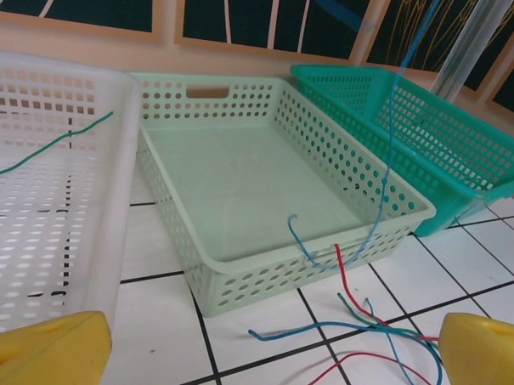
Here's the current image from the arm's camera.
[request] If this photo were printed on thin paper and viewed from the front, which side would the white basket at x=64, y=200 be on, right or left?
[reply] left
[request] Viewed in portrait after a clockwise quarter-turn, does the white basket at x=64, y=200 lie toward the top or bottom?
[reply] top
